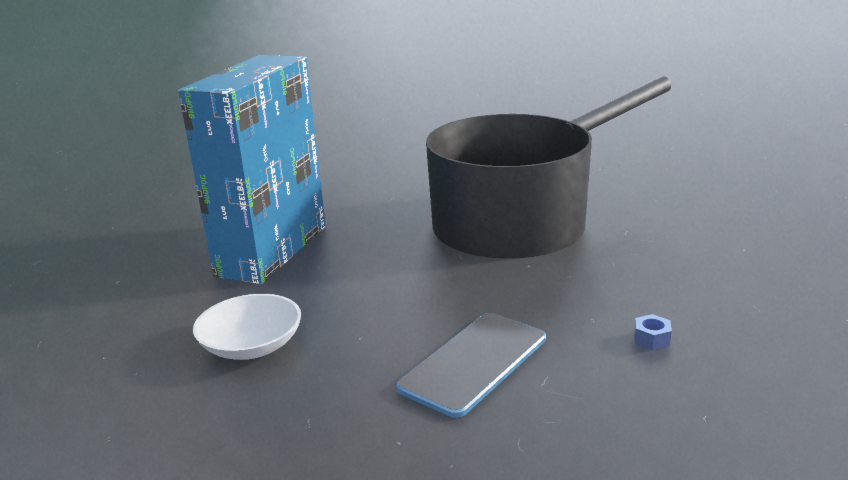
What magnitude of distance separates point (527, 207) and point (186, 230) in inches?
17.90

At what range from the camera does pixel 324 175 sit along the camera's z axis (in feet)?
3.88

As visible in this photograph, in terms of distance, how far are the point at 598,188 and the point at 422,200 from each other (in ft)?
0.81

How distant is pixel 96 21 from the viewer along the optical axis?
2565 millimetres

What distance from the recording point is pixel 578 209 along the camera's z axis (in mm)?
922

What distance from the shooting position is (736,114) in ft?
4.45

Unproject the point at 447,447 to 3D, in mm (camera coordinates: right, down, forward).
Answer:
(19, 166, 622)

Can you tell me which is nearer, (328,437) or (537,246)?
(328,437)

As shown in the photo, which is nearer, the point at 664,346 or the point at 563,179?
the point at 664,346

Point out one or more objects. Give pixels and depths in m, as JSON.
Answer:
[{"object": "nut", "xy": [652, 332], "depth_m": 0.725}, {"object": "box", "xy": [255, 164], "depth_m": 0.841}]

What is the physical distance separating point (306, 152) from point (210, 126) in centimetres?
15.5

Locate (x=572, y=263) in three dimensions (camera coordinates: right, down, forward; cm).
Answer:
(17.0, 2.7, 89.1)

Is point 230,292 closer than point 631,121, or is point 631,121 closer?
point 230,292

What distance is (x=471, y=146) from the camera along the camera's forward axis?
3.417 feet

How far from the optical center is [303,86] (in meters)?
0.92

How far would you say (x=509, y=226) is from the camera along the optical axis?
89.0cm

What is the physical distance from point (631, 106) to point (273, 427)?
0.64 m

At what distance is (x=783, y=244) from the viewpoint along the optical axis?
35.76 inches
